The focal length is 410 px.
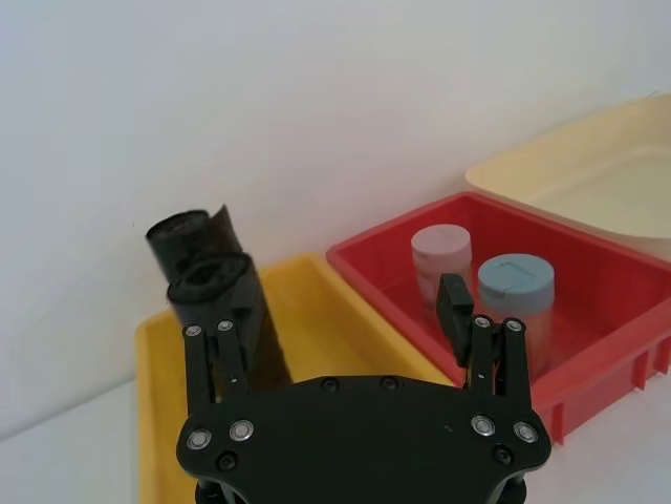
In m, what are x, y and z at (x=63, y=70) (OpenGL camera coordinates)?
(-0.202, 0.136, -0.304)

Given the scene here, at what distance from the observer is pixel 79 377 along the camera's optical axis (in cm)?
38.5

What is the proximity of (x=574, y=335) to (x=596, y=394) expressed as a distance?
0.266 ft

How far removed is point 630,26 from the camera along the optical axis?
0.563 m

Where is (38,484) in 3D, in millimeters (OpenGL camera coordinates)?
(-236, -184, -326)

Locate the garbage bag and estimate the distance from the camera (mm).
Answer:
(210,281), 210 mm

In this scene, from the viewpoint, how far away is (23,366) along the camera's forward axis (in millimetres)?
360

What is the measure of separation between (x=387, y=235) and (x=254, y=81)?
7.76 inches

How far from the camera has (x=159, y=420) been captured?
0.278 m

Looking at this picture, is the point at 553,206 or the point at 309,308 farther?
the point at 553,206

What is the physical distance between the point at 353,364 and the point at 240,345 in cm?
22.8

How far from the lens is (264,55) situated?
0.367 meters

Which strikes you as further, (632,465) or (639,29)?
(639,29)

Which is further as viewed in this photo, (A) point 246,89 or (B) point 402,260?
(B) point 402,260

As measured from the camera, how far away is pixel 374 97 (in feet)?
1.415

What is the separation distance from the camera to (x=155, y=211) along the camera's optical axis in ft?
1.202

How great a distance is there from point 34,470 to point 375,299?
1.033ft

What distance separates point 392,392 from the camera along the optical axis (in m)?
0.111
